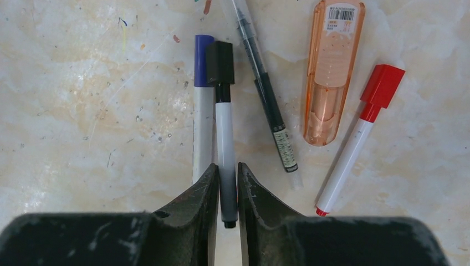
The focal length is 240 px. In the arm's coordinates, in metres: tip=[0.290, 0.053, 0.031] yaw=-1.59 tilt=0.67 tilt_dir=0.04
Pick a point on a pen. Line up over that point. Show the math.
Pen: at (219, 51)
Going straight down, the gripper lands at: (230, 158)
Error right in the image: about -0.004 m
Error up in the image: about 0.067 m
Image right, in the arm's axes = (cos(yaw), sin(yaw)) = (cos(-1.59), sin(-1.59)) = (-0.019, -1.000)
Image up, in the arm's axes = (-sin(yaw), cos(yaw)) = (1.000, -0.019)
Move = error right * image right + error up * image up = -0.004 * (-0.019, -1.000) + 0.067 * (1.000, -0.019) = (0.067, 0.003) m
New position = tip + move = (0.290, 0.053) + (0.067, 0.003) = (0.357, 0.056) m
Length of the move = sqrt(0.067^2 + 0.003^2) = 0.067 m
Already lined up (within 0.02 m)? 0.067 >= 0.02, so no
